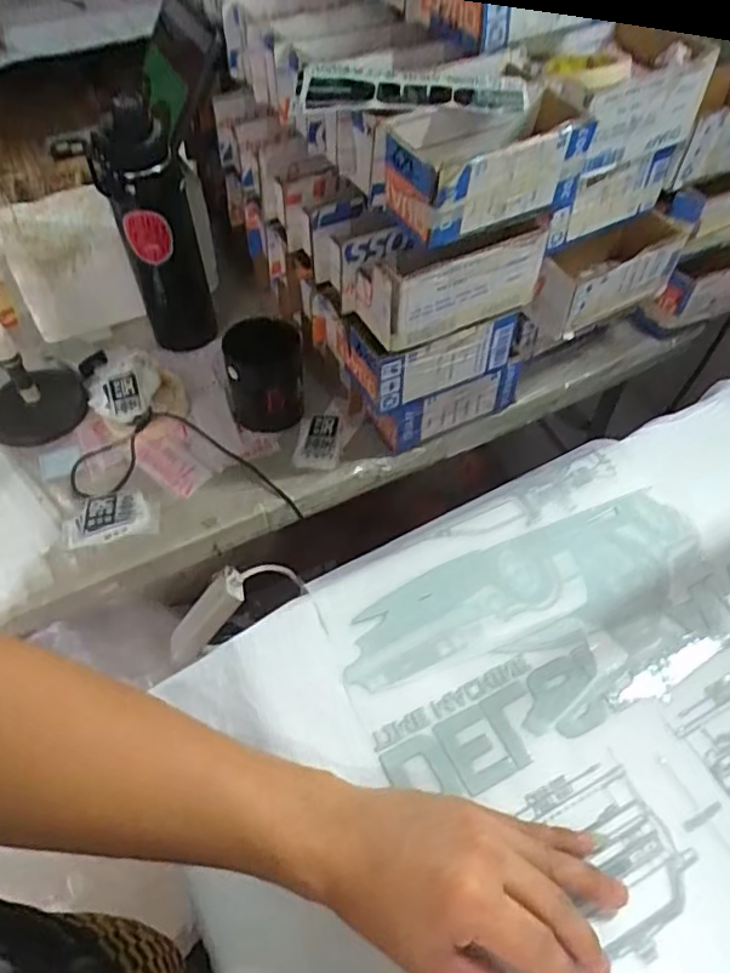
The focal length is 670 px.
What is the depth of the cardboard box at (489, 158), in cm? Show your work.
Opposite edges: (385, 172), (592, 140)
Actual span ≈ 16.5 cm
Apparent span = √((592 - 385)² + (172 - 140)²) = 209 px
Depth = focal length · actual span / apparent span = 670 · 16.5 / 209 = 52.9 cm
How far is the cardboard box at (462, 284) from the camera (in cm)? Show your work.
Opposite edges: (354, 310), (546, 247)
Actual span ≈ 17.4 cm
Apparent span = √((546 - 354)² + (310 - 247)²) = 202 px
Depth = focal length · actual span / apparent span = 670 · 17.4 / 202 = 57.7 cm
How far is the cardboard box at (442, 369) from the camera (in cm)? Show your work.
Opposite edges: (346, 363), (510, 358)
Actual span ≈ 15.7 cm
Apparent span = √((510 - 346)² + (363 - 358)²) = 164 px
Depth = focal length · actual span / apparent span = 670 · 15.7 / 164 = 64.1 cm
